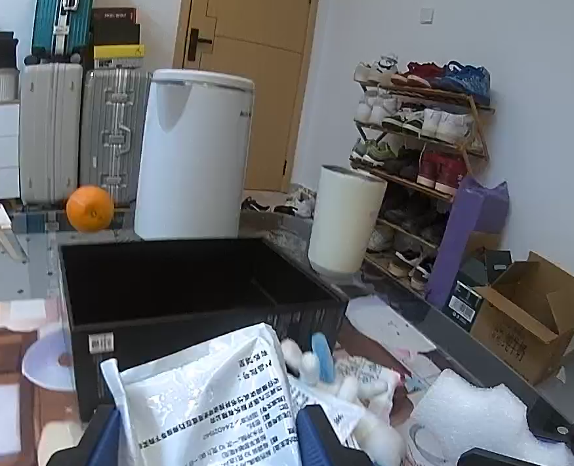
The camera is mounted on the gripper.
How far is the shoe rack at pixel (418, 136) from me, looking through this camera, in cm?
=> 168.0 centimeters
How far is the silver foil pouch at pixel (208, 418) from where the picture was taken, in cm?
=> 11.7 centimeters
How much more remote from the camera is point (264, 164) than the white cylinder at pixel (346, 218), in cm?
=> 238.0 centimeters
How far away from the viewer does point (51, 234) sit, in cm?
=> 46.5 centimeters
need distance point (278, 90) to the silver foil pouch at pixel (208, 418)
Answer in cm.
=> 278.6 centimeters
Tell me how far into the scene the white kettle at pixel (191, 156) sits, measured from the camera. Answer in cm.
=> 47.2 centimeters
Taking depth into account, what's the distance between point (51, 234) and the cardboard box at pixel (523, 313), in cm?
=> 132.2 centimeters
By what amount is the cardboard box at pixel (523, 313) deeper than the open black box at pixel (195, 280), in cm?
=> 82.7 centimeters
